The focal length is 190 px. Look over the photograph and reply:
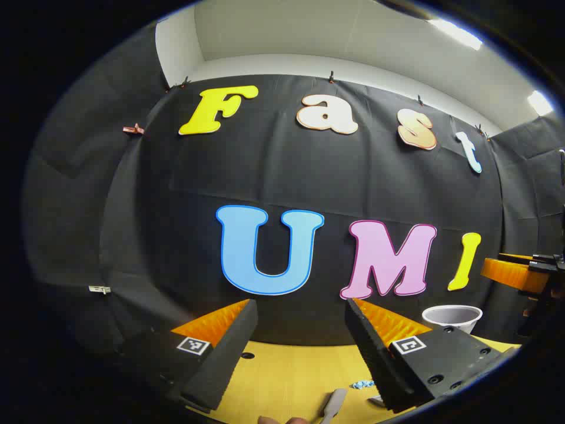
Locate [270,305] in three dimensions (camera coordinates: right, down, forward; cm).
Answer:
(-4.6, 34.2, 54.3)

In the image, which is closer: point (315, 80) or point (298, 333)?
point (298, 333)

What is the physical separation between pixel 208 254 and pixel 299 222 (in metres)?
0.315

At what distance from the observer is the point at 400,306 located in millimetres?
526

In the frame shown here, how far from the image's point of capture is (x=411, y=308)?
1.711 feet

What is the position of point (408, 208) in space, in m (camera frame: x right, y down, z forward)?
(0.458, -0.018, 0.580)

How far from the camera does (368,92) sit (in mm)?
728

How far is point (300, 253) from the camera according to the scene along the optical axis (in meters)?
0.543

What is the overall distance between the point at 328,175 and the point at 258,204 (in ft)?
0.842

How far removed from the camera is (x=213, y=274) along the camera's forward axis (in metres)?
0.559

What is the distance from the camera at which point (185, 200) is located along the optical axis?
595 millimetres

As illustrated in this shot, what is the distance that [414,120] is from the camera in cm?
68.2

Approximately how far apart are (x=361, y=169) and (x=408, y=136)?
1.234ft

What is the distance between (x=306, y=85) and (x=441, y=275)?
46.71 inches

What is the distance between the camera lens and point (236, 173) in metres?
0.611

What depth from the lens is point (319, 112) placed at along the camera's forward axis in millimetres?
712

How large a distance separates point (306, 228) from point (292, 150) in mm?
316

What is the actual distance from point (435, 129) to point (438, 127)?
54 mm

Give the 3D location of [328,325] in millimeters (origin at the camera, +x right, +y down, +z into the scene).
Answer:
(151, 455, 534)
